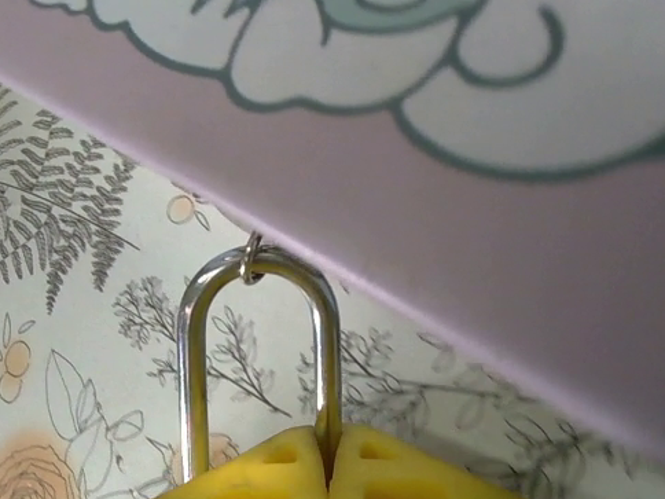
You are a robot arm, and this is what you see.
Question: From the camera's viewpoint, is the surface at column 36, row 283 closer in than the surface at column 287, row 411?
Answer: No

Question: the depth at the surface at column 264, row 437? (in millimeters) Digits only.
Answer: 116

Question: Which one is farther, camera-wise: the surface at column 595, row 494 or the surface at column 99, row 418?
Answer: surface at column 99, row 418

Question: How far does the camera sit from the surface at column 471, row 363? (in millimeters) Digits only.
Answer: 104

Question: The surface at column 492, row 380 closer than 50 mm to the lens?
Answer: No

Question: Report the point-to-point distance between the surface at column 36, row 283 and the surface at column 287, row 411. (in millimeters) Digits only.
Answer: 92

